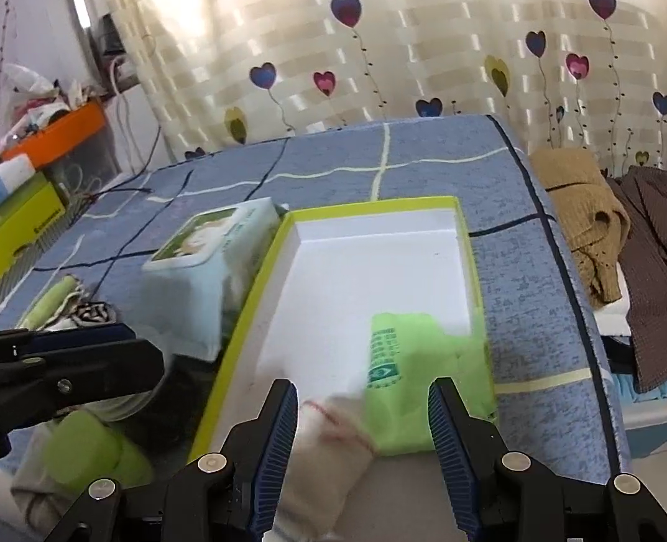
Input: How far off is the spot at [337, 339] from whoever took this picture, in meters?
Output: 0.260m.
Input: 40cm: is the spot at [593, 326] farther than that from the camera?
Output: No.
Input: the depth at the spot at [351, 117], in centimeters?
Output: 67.1cm.
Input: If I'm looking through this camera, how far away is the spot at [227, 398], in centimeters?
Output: 21.5cm.
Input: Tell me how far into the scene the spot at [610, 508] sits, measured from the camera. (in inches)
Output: 2.0in.
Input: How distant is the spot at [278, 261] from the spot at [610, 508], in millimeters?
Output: 288mm.
